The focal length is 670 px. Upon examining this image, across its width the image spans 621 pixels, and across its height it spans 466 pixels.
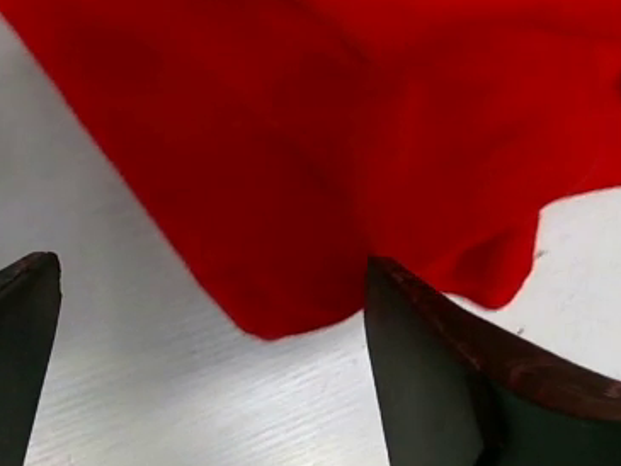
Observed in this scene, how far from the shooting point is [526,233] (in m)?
0.17

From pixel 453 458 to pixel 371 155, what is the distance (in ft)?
0.25

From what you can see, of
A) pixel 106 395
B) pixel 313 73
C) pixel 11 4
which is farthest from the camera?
pixel 106 395

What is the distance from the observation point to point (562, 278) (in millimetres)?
223

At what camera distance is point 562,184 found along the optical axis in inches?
6.35

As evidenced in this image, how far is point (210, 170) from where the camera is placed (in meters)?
0.15

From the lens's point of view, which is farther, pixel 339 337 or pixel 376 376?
pixel 339 337

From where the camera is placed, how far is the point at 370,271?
145 mm

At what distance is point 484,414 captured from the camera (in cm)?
8.1

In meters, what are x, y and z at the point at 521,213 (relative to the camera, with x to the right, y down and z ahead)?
(0.048, -0.005, 0.161)

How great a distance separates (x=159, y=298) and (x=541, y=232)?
0.11m

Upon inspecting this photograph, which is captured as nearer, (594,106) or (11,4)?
(11,4)

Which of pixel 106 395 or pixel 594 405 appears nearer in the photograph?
pixel 594 405

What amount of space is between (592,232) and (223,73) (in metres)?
0.13

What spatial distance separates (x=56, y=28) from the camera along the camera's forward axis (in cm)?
12.0

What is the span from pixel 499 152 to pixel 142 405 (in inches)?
4.95

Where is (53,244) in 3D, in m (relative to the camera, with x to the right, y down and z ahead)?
(-0.062, 0.003, 0.156)

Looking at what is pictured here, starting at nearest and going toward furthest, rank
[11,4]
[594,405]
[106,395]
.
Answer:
[594,405]
[11,4]
[106,395]

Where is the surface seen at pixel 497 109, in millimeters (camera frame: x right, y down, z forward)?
(41, -27, 151)

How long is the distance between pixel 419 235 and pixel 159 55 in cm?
7.5

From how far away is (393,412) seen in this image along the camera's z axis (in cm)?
12.6

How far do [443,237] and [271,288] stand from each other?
4.3cm

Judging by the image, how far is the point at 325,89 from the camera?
0.14 meters
